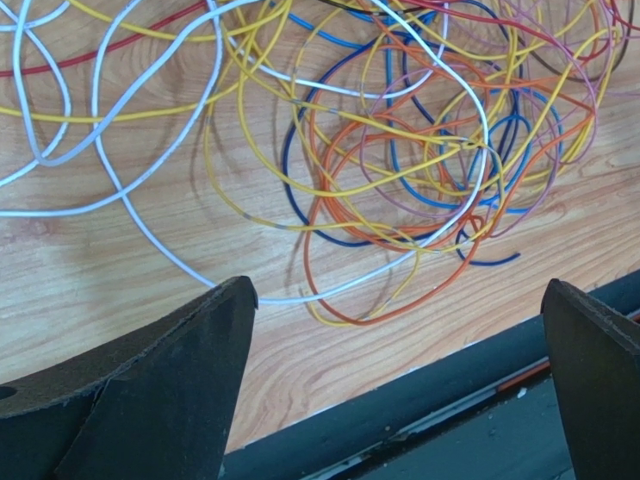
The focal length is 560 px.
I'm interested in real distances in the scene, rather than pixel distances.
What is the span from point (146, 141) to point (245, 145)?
39mm

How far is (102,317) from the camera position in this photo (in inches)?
9.11

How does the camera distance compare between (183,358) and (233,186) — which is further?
(233,186)

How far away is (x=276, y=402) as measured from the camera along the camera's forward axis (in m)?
0.261

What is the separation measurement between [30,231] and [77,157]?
1.24 inches

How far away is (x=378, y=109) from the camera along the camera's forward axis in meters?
0.264

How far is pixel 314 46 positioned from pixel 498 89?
0.105m

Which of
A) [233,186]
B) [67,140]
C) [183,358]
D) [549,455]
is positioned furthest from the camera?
[549,455]

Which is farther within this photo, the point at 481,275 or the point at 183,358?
the point at 481,275

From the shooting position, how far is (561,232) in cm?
31.4

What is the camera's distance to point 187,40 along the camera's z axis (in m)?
0.222

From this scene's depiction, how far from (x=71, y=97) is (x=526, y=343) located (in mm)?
263

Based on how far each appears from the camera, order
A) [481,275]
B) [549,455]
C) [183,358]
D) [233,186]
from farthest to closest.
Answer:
[549,455]
[481,275]
[233,186]
[183,358]

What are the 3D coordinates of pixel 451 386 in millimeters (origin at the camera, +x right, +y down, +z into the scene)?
(76, 84, 314)

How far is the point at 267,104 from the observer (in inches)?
9.65

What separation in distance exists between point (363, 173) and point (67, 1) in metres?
0.134

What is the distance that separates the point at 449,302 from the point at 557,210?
0.089 m

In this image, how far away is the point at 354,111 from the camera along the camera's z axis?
261 millimetres

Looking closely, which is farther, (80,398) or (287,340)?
(287,340)

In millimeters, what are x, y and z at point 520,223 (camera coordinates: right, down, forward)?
(113, -9, 302)

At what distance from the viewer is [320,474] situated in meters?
0.285

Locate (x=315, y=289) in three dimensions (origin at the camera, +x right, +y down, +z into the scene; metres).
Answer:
(-0.001, 0.021, 0.244)

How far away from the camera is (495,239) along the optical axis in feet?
0.974
